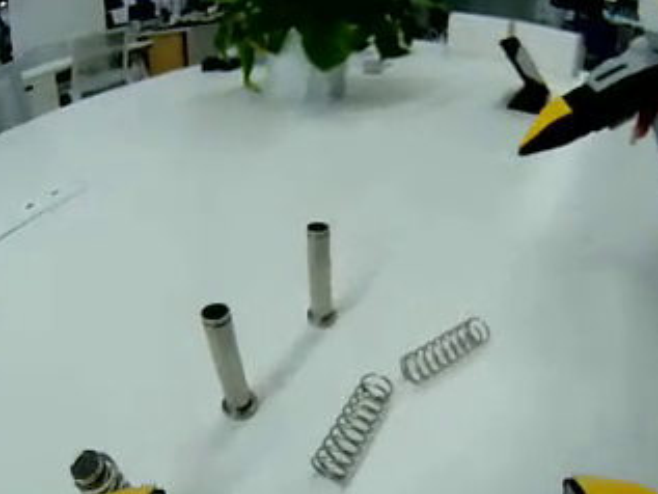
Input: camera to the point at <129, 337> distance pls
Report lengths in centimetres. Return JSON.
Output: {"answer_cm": 23.8}
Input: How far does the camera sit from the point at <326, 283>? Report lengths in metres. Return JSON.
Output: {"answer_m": 0.235}
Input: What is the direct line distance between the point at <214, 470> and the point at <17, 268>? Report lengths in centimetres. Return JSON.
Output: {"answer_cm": 26.9}
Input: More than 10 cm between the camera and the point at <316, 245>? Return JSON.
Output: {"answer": true}
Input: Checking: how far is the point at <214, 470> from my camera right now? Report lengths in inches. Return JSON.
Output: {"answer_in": 6.5}
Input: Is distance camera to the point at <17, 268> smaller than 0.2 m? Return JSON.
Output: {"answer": false}
